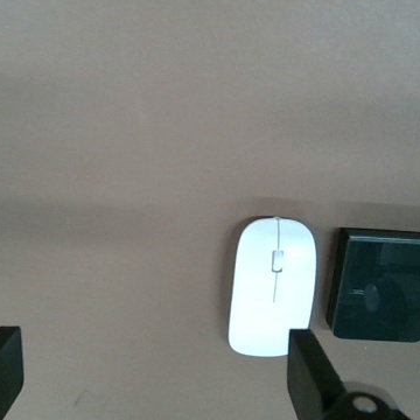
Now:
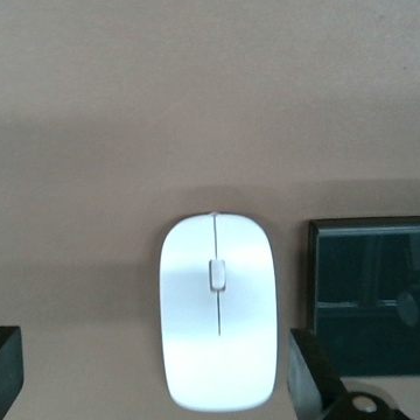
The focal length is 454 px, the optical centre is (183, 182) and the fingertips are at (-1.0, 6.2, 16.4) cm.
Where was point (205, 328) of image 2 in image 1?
[264, 297]
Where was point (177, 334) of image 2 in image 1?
[243, 302]
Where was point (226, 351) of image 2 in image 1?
[276, 315]
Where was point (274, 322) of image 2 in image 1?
[312, 297]
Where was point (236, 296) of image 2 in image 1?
[288, 277]
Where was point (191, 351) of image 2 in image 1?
[252, 313]
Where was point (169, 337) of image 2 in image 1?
[236, 305]
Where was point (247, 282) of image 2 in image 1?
[297, 269]
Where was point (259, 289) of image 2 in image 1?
[305, 274]
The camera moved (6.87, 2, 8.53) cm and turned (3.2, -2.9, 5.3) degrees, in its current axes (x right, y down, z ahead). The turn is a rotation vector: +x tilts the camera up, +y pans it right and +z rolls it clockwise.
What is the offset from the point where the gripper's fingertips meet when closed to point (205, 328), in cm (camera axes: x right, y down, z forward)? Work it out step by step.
Same point in image 1: (264, 297)
Lens distortion: small
Corrected for the turn = (264, 297) rotated by (-3.2, 2.9, -5.3) degrees = (301, 316)
Disparity in x = 301 - 205 = 96 px
Pixels from centre = 301 - 183 = 118 px
Depth = (focal length * move right - pixels from centre * move ahead) / disparity = (454 * 6.87 - 118 * 8.53) / 96 = (3118.98 - 1006.54) / 96 = 2112.44 / 96 = 22.0 cm
Right of the camera = (x - centre x) * depth / focal length = (205 - 183) * 22.0 / 454 = 1.1 cm
Down from the camera = (y - centre y) * depth / focal length = (328 - 182) * 22.0 / 454 = 7.1 cm
From the fingertips = (right, down, depth) - fingertips = (1.1, 7.1, 22.0) - (-1.0, 6.2, 16.4) = (2.1, 0.9, 5.6) cm
Is that point where the fingertips would close? no
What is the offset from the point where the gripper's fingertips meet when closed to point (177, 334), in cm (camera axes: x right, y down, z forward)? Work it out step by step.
Same point in image 1: (243, 302)
Lens distortion: small
Corrected for the turn = (243, 302) rotated by (-3.2, 2.9, -5.3) degrees = (280, 323)
Disparity in x = 280 - 177 = 103 px
Pixels from centre = 280 - 183 = 97 px
Depth = (focal length * move right - pixels from centre * move ahead) / disparity = (454 * 6.87 - 97 * 8.53) / 103 = (3118.98 - 827.41) / 103 = 2291.57 / 103 = 22.2 cm
Right of the camera = (x - centre x) * depth / focal length = (177 - 183) * 22.2 / 454 = -0.3 cm
Down from the camera = (y - centre y) * depth / focal length = (334 - 182) * 22.2 / 454 = 7.4 cm
From the fingertips = (right, down, depth) - fingertips = (-0.3, 7.4, 22.2) - (-1.0, 6.2, 16.4) = (0.7, 1.2, 5.8) cm
Is that point where the fingertips would close? no
